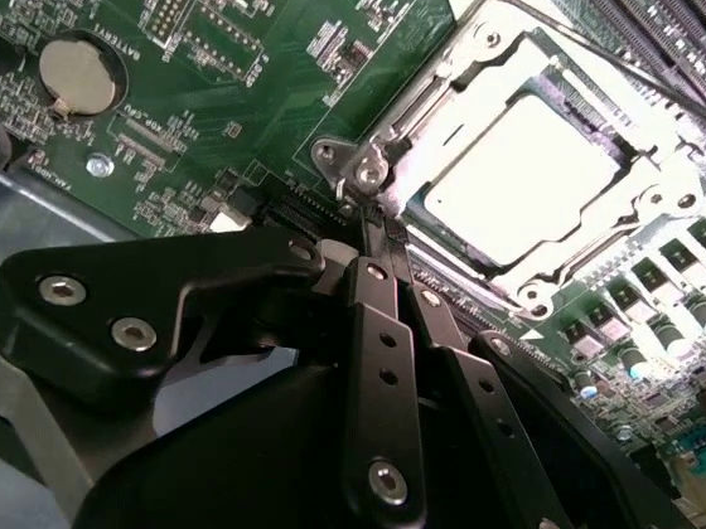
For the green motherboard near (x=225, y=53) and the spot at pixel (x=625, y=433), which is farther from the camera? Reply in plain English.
Probably the spot at pixel (x=625, y=433).
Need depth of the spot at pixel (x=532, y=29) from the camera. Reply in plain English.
12.3 cm.
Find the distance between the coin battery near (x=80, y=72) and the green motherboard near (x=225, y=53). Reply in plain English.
About 3.8 cm, straight-line.
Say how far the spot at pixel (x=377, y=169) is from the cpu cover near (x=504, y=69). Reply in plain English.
Straight line: 4.1 cm.
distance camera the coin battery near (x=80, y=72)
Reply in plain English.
Maybe 12.8 cm.
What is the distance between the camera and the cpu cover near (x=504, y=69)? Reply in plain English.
About 12.6 cm from the camera.
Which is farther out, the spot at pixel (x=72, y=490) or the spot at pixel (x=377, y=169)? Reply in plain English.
The spot at pixel (x=377, y=169), it's more distant.
